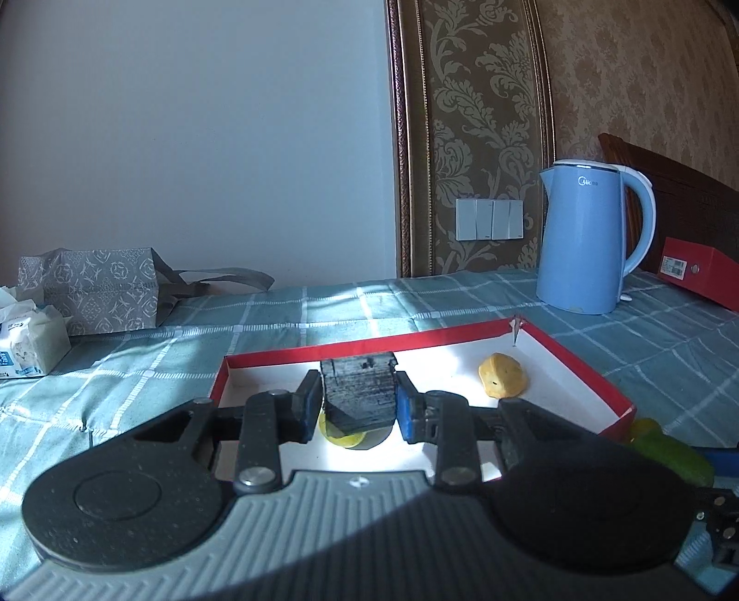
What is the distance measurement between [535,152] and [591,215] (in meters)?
0.350

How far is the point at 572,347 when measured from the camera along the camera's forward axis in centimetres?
35.6

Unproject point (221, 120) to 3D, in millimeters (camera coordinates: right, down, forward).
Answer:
(-292, -367, 628)

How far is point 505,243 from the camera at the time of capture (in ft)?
2.408

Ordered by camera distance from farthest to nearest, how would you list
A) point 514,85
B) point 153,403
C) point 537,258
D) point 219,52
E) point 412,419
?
1. point 537,258
2. point 514,85
3. point 219,52
4. point 153,403
5. point 412,419

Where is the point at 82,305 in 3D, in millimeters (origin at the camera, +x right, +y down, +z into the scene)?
(-419, 18, 399)

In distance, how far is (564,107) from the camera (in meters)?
0.708

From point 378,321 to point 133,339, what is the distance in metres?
0.350

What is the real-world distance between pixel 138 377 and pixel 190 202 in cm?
46.7

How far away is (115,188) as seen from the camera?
630 mm

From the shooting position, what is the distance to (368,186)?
27.29 inches

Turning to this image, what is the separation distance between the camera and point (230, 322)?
461mm

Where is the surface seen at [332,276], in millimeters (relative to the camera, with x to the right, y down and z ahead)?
(-55, -36, 740)

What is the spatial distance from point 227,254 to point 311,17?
0.572 metres

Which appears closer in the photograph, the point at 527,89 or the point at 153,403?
the point at 153,403

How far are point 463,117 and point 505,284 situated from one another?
362mm

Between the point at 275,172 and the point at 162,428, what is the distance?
67.3cm

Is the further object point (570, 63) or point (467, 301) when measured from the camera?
point (570, 63)

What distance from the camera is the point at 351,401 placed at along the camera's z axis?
0.426 feet

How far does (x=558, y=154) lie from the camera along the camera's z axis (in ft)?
2.321

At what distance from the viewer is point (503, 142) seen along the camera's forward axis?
666mm

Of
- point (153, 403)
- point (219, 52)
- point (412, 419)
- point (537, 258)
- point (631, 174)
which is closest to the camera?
point (412, 419)
